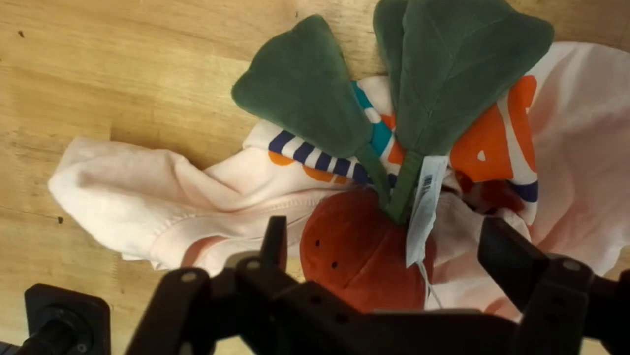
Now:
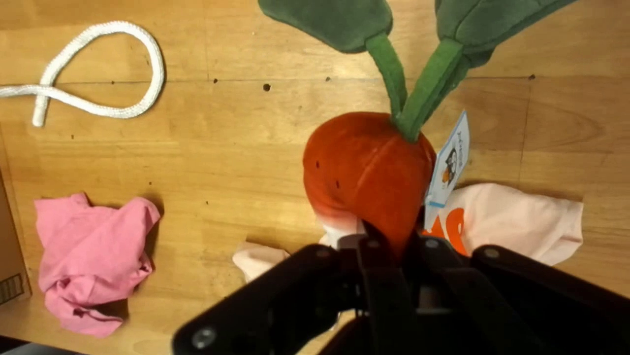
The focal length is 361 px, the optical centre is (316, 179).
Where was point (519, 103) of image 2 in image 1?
out of view
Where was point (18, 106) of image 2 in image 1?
out of view
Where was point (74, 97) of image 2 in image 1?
out of view
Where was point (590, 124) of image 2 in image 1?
out of view
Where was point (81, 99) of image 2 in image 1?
out of view
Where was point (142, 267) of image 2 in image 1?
out of view
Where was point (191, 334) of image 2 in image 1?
on the gripper
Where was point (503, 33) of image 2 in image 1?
moved
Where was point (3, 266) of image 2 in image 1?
out of view
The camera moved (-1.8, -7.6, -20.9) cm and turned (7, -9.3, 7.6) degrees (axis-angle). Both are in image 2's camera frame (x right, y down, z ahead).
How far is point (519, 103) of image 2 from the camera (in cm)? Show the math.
Same point in image 1: out of view, so can't triangulate
Depth ≈ 37.4 cm
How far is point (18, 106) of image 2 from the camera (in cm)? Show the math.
Same point in image 1: out of view, so can't triangulate
Depth ≈ 55.5 cm
